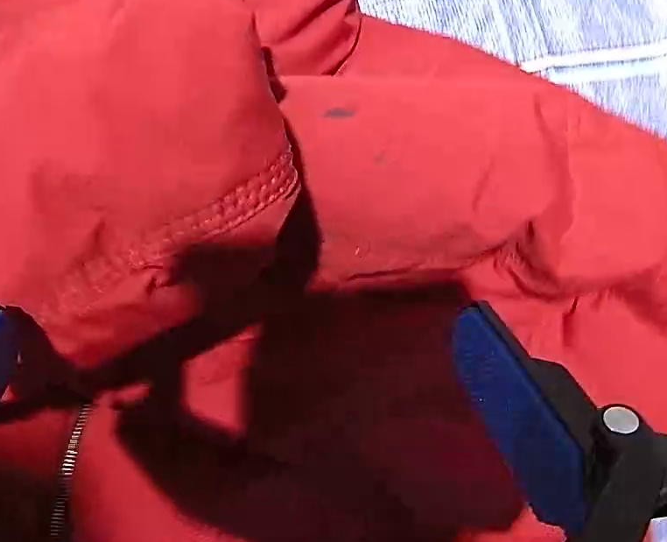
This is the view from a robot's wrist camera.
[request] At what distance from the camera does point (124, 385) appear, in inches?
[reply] Approximately 8.8 inches.
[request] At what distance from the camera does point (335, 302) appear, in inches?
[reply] Approximately 9.3 inches.
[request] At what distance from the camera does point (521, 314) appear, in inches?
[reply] Approximately 9.6 inches.
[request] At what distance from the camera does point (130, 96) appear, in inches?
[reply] Approximately 5.4 inches.
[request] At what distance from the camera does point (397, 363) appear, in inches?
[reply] Approximately 9.0 inches.
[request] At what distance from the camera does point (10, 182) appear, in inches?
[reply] Approximately 5.2 inches.
